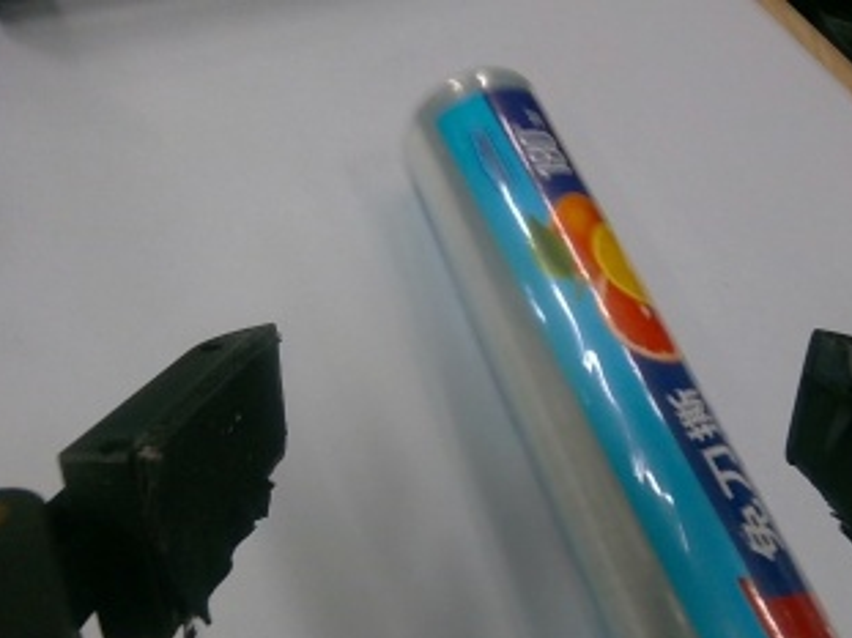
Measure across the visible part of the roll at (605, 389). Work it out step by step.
True span ≈ 5.4 cm
Edge pixels: (524, 432), (679, 350)
Span in pixels = sqrt((679 - 524)^2 + (432 - 350)^2) = 175 px
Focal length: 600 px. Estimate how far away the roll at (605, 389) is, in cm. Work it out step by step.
Distance from the camera = focal length * true span / span in pixels = 600 * 5.4 / 175 = 18.5 cm
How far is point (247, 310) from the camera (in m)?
0.214
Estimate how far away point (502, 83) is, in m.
0.215
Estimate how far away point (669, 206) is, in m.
0.293
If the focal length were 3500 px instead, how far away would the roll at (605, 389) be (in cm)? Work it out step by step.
Distance from the camera = focal length * true span / span in pixels = 3500 * 5.4 / 175 = 108.0 cm
